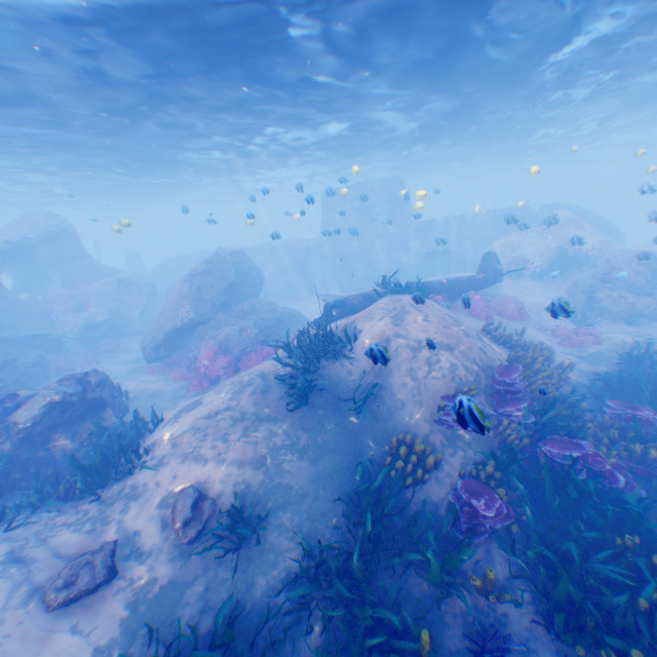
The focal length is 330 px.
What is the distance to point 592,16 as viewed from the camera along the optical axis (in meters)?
11.9

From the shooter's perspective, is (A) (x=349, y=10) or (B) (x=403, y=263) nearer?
(A) (x=349, y=10)

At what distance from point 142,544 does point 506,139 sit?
37.8m

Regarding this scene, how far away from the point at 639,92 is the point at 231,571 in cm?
3279

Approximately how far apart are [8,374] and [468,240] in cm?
3484

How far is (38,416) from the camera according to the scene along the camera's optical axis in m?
9.61

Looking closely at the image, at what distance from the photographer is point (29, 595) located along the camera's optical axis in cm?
604

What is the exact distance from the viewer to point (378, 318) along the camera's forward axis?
10.8 meters

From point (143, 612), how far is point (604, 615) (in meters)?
7.56

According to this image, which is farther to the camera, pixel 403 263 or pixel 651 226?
pixel 651 226

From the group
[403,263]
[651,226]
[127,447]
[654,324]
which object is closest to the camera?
[127,447]

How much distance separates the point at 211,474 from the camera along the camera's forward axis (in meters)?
7.97

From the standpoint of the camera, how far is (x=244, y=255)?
24.5m

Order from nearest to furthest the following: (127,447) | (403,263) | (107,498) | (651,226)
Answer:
(107,498), (127,447), (403,263), (651,226)

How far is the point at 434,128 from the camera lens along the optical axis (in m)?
24.1

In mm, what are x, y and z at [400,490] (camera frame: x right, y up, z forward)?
(1651, -3689, 7496)

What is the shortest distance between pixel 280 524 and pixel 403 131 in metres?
26.0

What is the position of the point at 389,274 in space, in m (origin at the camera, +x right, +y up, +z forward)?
(6.25, 5.51, 33.59)

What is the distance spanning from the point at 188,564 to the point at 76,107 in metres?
18.5

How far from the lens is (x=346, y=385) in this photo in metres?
9.88

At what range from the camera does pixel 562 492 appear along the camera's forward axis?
22.1 ft

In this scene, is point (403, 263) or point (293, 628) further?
point (403, 263)

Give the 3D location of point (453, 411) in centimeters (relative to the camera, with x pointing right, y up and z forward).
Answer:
(202, -134, 531)
